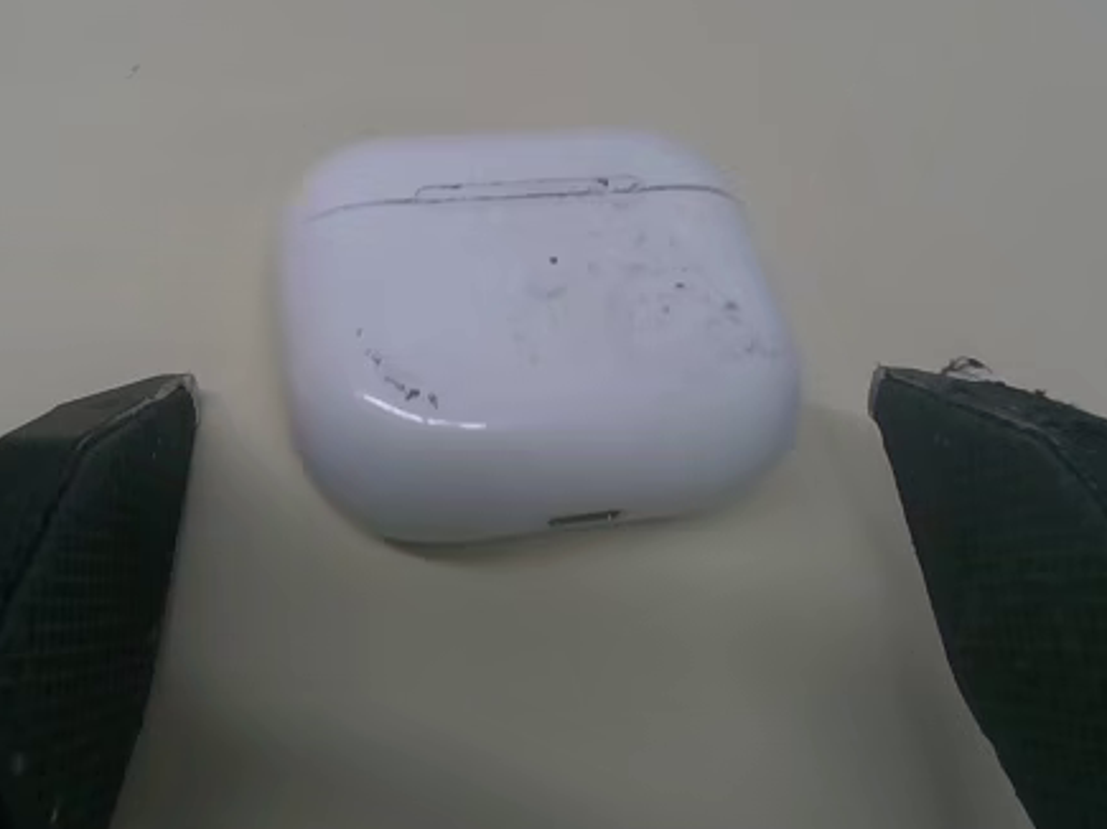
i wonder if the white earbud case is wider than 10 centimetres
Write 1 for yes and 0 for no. 0
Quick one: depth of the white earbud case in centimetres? 9.5 centimetres.
